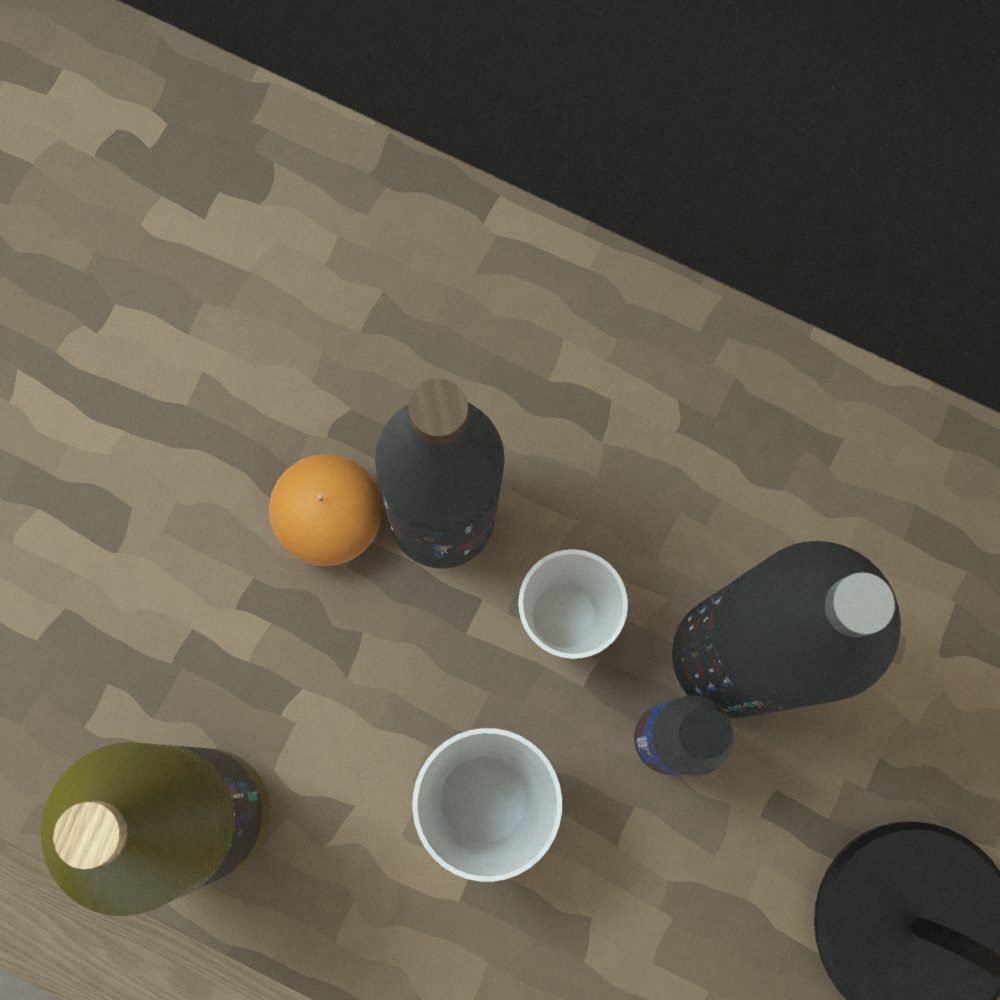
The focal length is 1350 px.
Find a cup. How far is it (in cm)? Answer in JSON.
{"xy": [573, 603], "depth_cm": 96.2}
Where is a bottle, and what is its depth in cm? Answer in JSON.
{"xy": [151, 824], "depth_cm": 66.2}
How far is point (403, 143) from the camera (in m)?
1.03
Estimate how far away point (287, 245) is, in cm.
101.1
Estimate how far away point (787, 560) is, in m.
0.73
